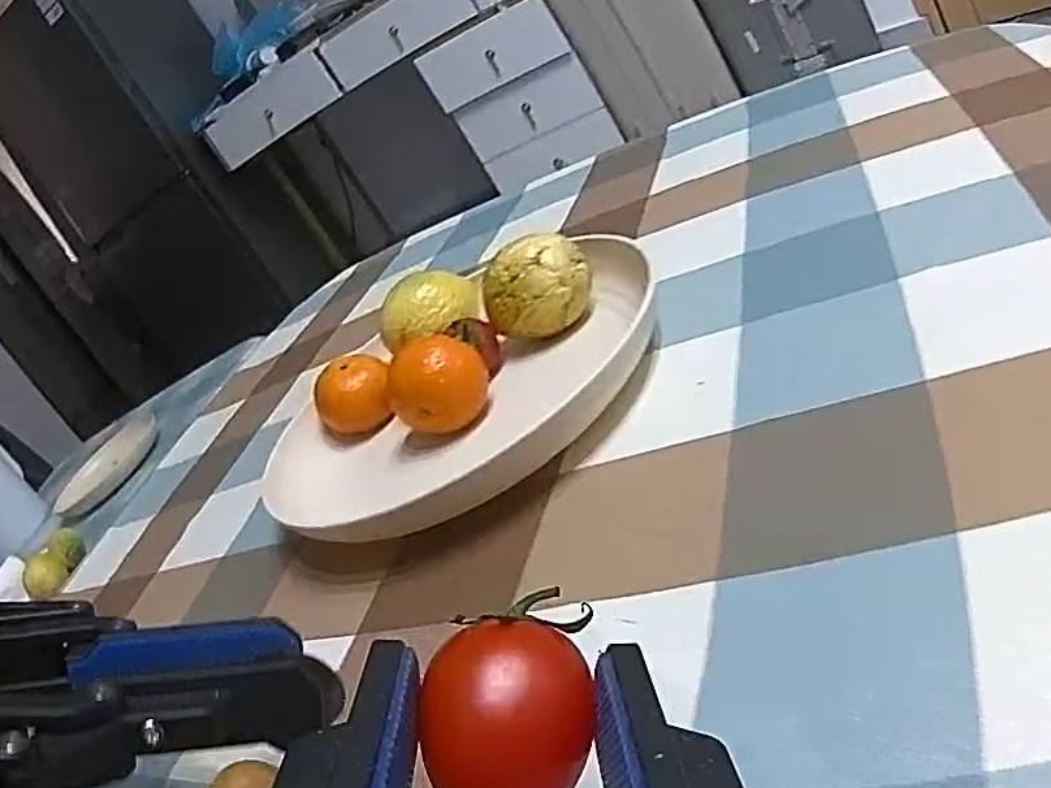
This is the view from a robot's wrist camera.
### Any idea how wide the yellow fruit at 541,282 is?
1.9 inches.

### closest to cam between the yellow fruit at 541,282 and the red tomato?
The red tomato.

